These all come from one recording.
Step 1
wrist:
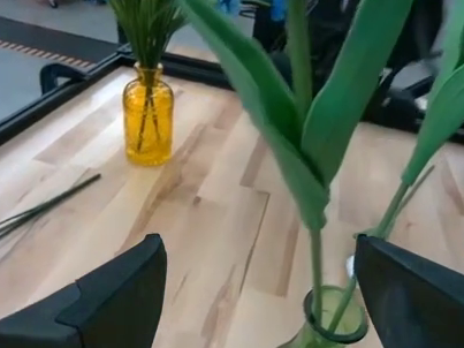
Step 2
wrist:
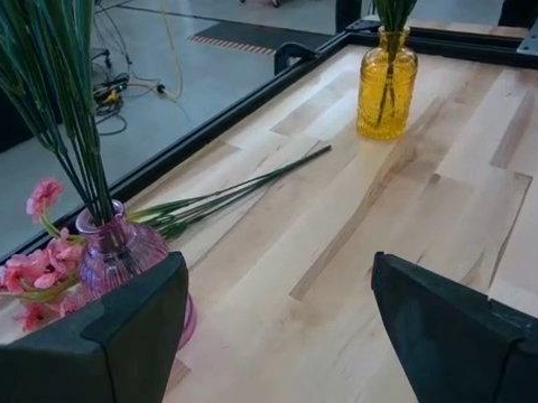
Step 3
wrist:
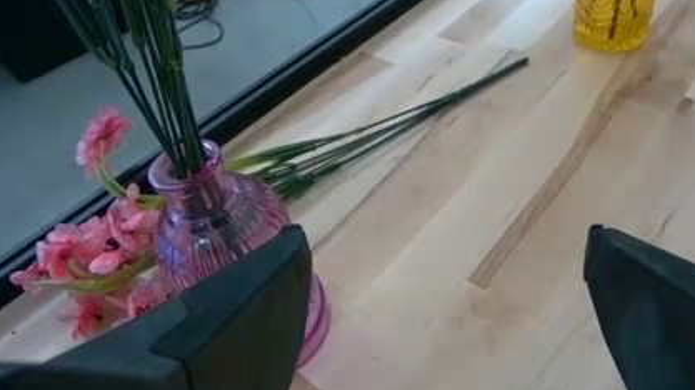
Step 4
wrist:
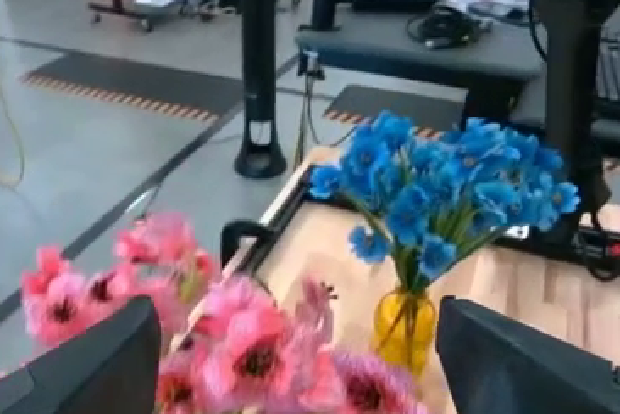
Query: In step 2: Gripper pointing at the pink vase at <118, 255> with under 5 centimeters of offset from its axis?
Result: no
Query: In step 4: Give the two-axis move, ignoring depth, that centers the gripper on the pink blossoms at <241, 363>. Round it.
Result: 1 centimeter to the left, 4 centimeters down
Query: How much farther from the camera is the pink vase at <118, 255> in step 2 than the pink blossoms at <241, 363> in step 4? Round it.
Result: 6 centimeters
